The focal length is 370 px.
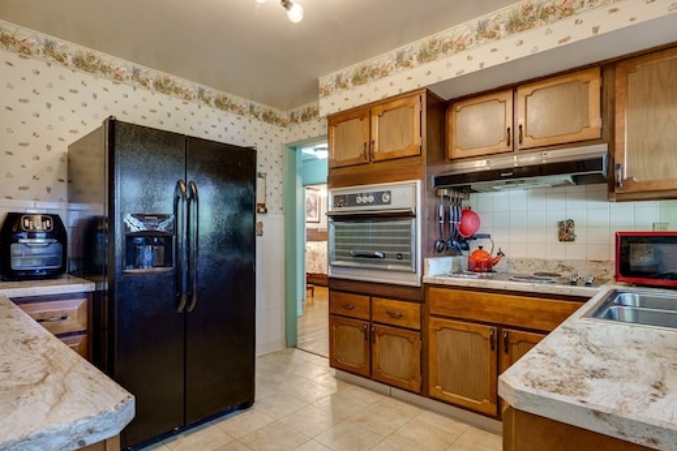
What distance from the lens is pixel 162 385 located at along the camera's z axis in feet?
6.51

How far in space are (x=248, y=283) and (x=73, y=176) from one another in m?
1.31

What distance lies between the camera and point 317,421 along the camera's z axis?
7.55ft

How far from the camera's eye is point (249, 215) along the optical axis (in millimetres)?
2404

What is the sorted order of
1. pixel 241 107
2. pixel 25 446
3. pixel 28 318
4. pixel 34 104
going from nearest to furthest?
pixel 25 446, pixel 28 318, pixel 34 104, pixel 241 107

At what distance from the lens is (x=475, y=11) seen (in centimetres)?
218

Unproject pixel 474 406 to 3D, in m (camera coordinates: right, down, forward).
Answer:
(0.80, 1.07, 2.27)

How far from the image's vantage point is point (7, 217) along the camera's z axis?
199 centimetres

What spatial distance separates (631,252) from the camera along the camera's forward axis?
2013 millimetres

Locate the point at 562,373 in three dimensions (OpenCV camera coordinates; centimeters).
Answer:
(45, 30, 79)

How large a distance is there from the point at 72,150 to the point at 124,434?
68.0 inches

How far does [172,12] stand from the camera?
80.6 inches

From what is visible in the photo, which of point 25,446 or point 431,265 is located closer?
point 25,446

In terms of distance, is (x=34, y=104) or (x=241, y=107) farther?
(x=241, y=107)

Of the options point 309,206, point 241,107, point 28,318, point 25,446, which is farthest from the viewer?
point 309,206

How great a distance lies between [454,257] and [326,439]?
1506 mm

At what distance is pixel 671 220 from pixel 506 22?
1.44 m

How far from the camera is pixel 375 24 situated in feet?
7.45

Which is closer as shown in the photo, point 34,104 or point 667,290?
point 667,290

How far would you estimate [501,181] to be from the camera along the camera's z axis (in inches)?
92.3

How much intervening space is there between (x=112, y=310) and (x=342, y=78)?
226cm

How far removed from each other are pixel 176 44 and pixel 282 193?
1.72 metres

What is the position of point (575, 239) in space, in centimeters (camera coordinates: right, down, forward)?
(150, 9, 247)
